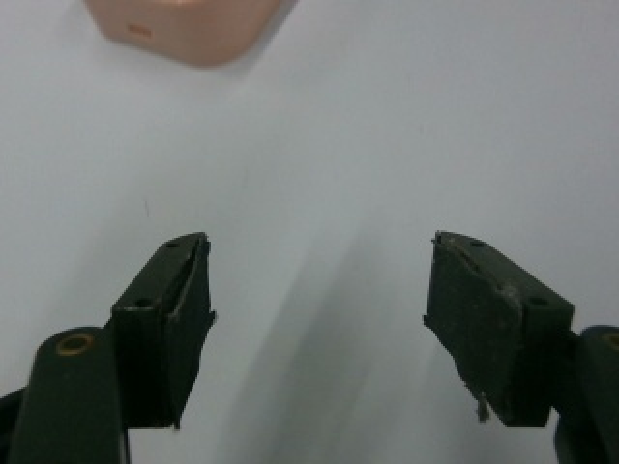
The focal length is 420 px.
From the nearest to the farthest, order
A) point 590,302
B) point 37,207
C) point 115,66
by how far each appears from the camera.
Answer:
point 590,302 < point 37,207 < point 115,66

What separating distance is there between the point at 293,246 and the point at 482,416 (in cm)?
7.8

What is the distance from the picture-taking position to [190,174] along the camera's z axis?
0.163 meters

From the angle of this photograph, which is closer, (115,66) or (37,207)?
(37,207)

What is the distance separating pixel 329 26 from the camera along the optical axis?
18.5 cm

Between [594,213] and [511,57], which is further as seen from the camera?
[511,57]

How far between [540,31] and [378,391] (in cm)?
15.5

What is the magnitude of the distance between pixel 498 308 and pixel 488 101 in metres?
0.114

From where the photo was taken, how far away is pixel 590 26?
0.567ft

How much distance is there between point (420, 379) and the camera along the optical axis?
0.426ft

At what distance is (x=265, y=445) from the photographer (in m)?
0.126

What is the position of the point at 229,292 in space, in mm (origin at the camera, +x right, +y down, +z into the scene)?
(-28, 21, 145)

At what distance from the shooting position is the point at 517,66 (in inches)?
6.63

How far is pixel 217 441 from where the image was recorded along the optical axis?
0.128m

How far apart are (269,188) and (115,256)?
0.208 feet

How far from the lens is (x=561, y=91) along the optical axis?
0.163 metres

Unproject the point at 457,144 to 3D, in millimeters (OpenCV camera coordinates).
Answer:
(54, -33, 158)

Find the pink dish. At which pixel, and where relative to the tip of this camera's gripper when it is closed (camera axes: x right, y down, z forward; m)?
[186,29], offset (-0.054, -0.091, 0.056)
